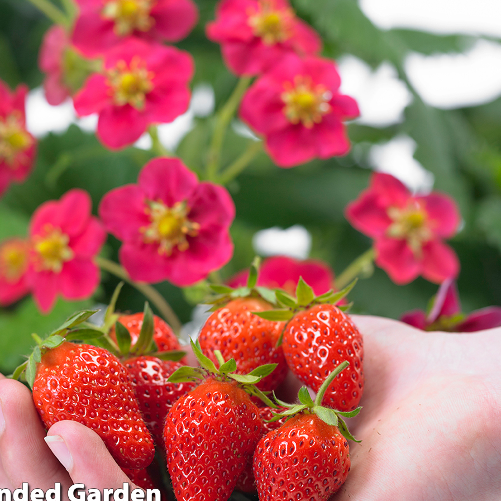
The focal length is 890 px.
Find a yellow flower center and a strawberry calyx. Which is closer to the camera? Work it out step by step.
Yellow flower center: pixel (169, 227), depth ~ 29.4 cm
Strawberry calyx: pixel (223, 372), depth ~ 23.1 cm
Depths: 23.1 < 29.4
Closer to the camera: strawberry calyx
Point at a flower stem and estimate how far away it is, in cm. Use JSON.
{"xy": [223, 125], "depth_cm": 32.3}
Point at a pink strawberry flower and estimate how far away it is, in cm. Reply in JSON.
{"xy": [170, 224], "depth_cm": 29.5}
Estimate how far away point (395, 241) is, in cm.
33.8
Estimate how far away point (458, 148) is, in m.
0.43
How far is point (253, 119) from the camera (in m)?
0.31
